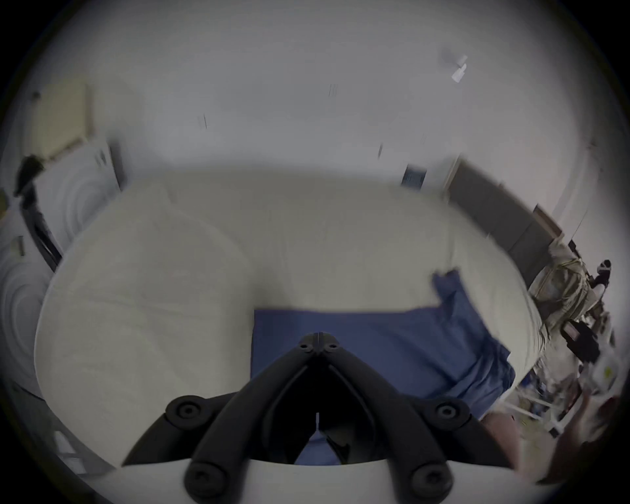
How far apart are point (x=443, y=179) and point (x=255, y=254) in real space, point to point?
roughly 1362 millimeters
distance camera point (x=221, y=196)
roughly 533 millimeters
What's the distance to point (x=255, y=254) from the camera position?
roughly 401 millimeters
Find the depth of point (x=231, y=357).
roughly 256 millimeters
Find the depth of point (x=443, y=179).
roughly 1075 millimeters
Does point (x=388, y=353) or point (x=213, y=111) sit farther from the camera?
point (x=213, y=111)
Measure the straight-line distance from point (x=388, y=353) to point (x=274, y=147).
roughly 997 millimeters
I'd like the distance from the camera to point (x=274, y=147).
roughly 868 millimeters
